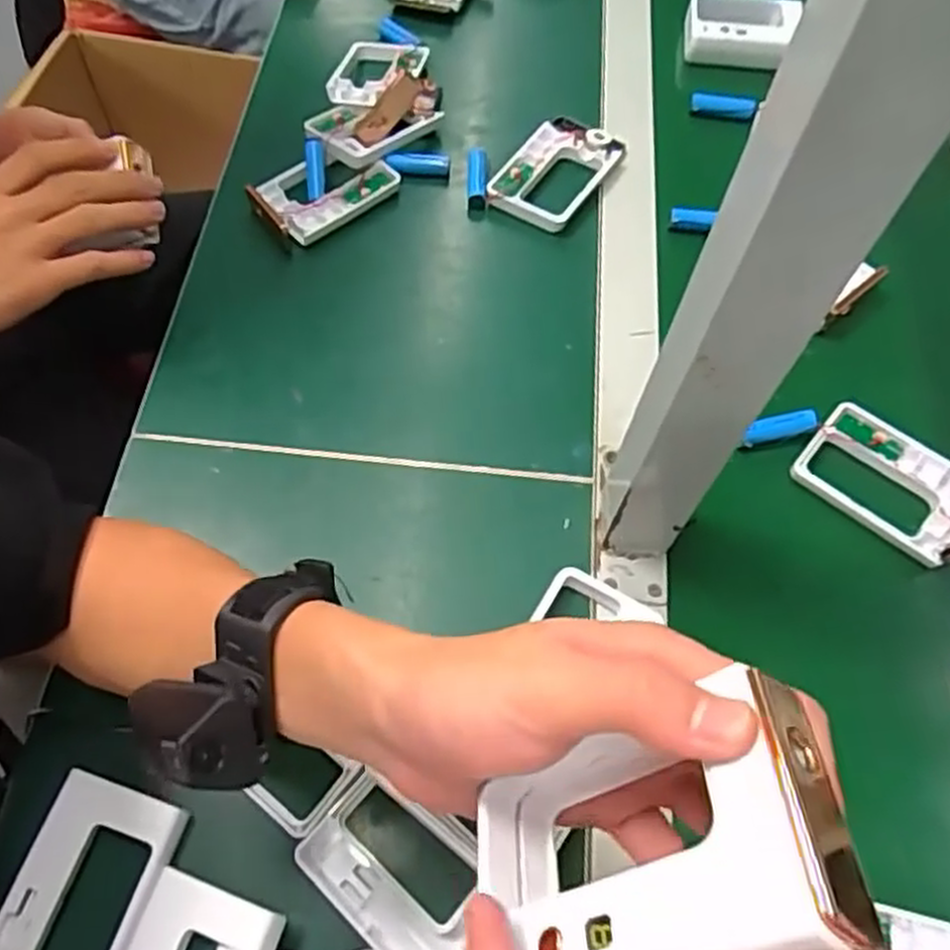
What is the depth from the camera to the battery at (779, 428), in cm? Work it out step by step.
Edges: (742, 437), (818, 419)
Physical size across the view ≈ 4.9 cm
Size in pixels = sqrt((818 - 742)^2 + (437 - 419)^2) = 78 px
Focal length ≈ 790 px
Depth = focal length * physical size / size in pixels = 790 * 4.9 / 78 = 49.6 cm
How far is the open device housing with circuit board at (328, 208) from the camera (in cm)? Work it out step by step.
Edges: (272, 226), (385, 162)
Physical size across the view ≈ 9.9 cm
Size in pixels = sqrt((385 - 272)^2 + (226 - 162)^2) = 130 px
Depth = focal length * physical size / size in pixels = 790 * 9.9 / 130 = 60.2 cm
